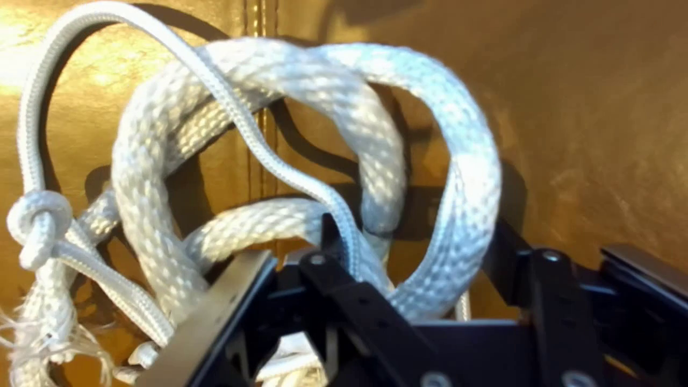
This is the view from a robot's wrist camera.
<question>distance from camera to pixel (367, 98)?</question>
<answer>13.7 cm</answer>
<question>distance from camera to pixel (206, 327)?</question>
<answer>9.1 cm</answer>
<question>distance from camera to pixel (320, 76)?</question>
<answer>13.4 cm</answer>
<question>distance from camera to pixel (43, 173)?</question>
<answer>16.9 cm</answer>
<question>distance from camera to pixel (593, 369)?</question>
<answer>7.1 cm</answer>
